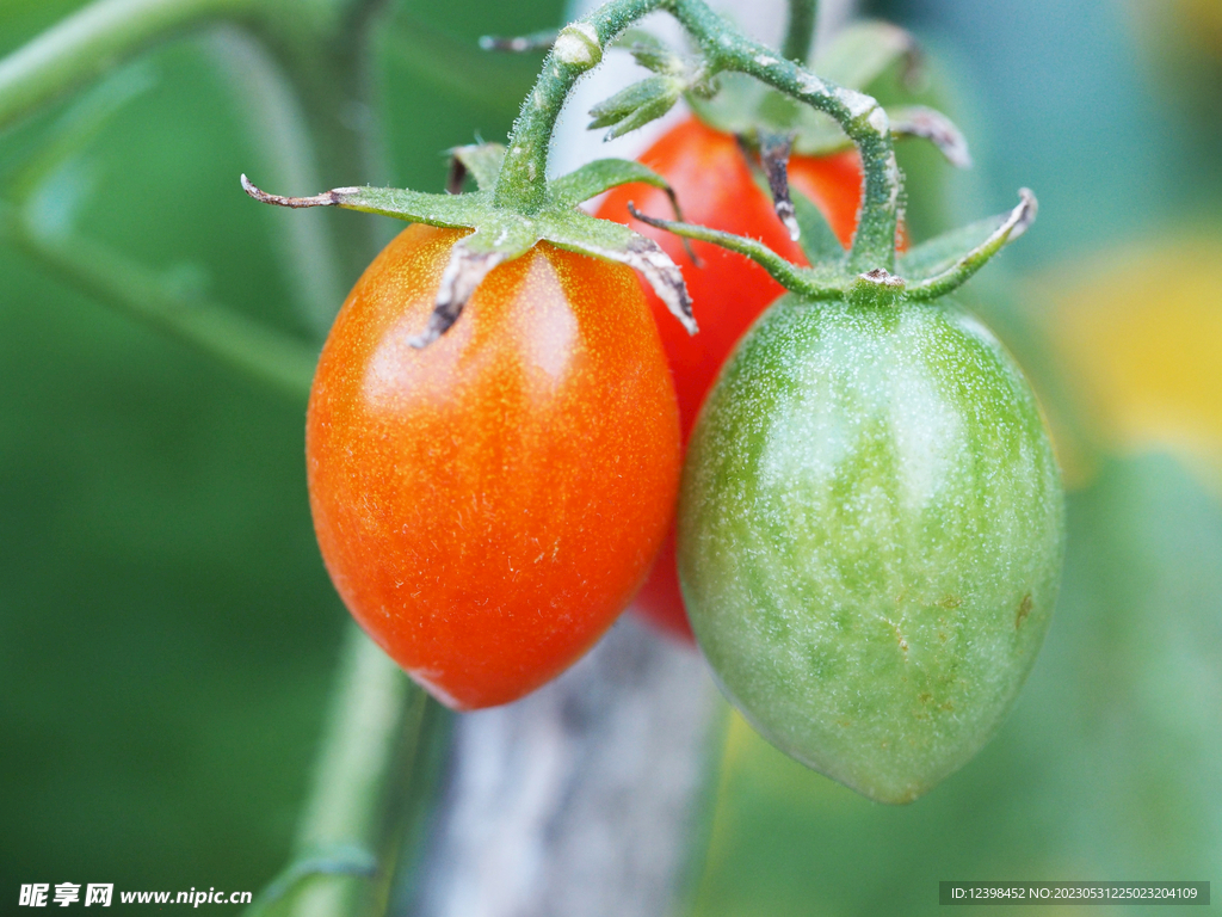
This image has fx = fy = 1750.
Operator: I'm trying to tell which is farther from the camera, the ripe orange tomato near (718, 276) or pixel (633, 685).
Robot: Pixel (633, 685)
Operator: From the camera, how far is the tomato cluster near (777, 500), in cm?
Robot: ~12.9 cm
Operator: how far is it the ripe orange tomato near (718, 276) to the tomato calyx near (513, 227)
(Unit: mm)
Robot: ~28 mm
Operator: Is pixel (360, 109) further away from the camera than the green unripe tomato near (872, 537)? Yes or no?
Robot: Yes
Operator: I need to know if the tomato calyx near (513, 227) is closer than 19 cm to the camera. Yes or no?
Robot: Yes
